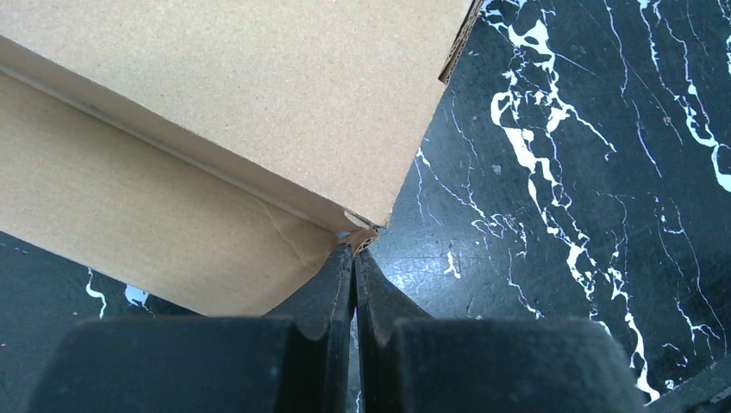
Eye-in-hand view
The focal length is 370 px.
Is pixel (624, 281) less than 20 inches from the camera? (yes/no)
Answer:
Yes.
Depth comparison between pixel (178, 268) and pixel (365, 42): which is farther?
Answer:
pixel (178, 268)
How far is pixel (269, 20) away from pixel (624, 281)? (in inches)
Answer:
9.9
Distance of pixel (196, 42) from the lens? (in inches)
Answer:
4.8
